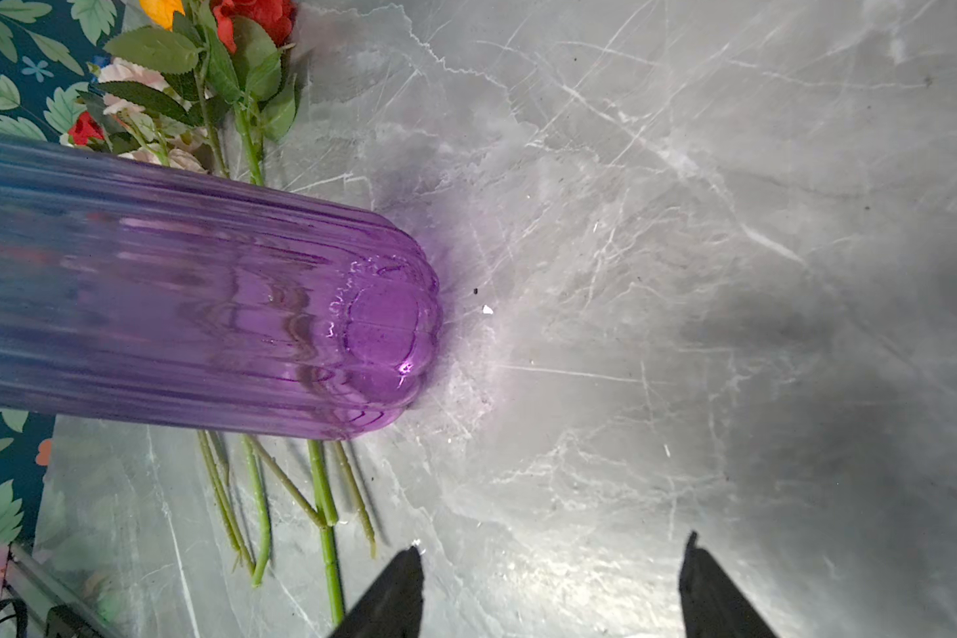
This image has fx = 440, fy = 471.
### To center the vase seen at x=100, y=285 on the gripper's axis, what sideways and vertical motion is required? Roughly is fine. Write numbers in words.
left by fourteen centimetres, up by three centimetres

### If the end effector travels 29 centimetres straight along where it's pointed, does it stop short of the green stem seen at x=341, y=454? (yes/no)
no

### How far ahead, along the approach direction, is the vase seen at x=100, y=285 from the gripper fingers? Roughly is fine. Write numbers in words.
seven centimetres

